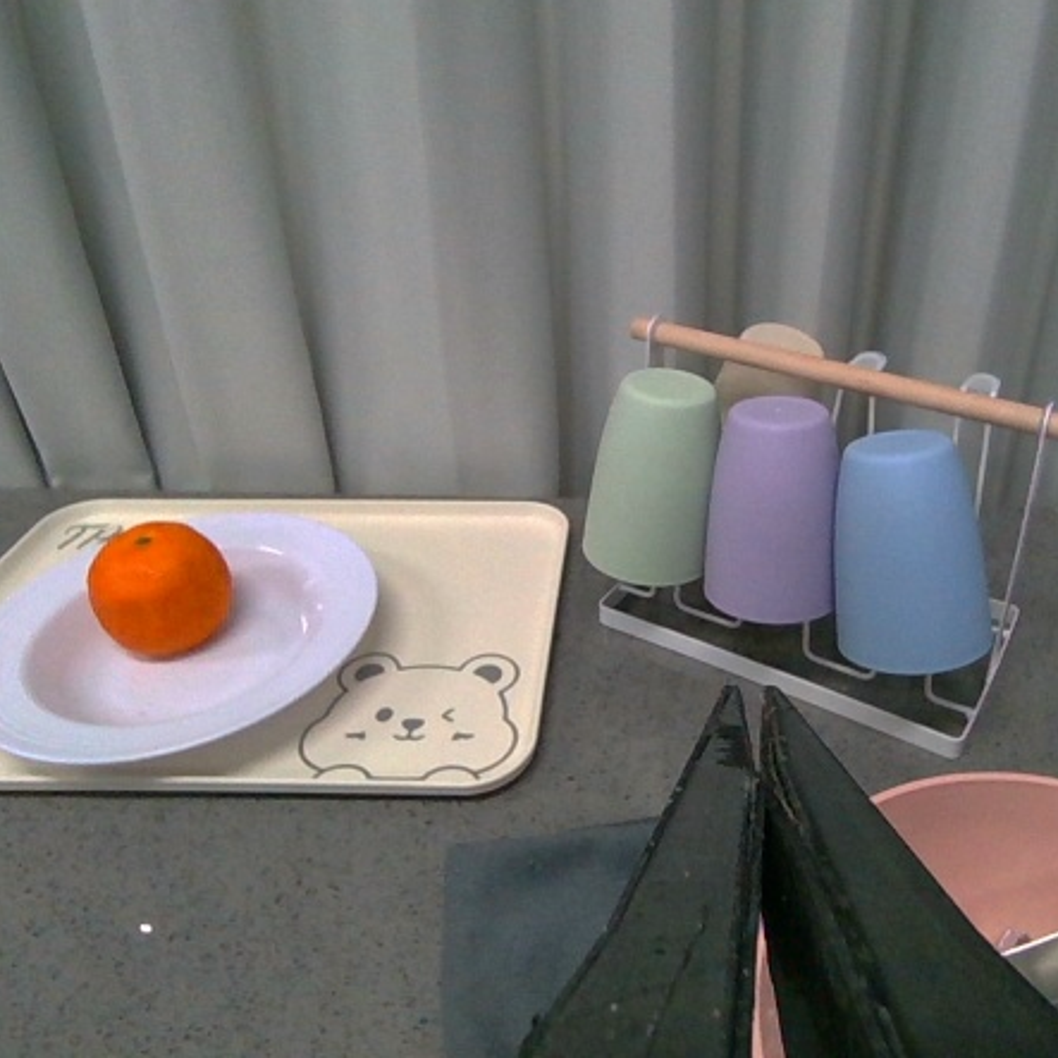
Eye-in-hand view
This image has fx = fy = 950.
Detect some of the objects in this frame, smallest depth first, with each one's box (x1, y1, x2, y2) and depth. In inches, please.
1. dark gray cloth: [442, 819, 657, 1058]; 16.0 in
2. blue cup: [834, 430, 994, 676]; 17.6 in
3. purple cup: [705, 396, 841, 626]; 19.1 in
4. green cup: [583, 368, 719, 588]; 20.5 in
5. orange fruit: [86, 521, 232, 659]; 21.2 in
6. beige cup: [714, 322, 824, 418]; 21.3 in

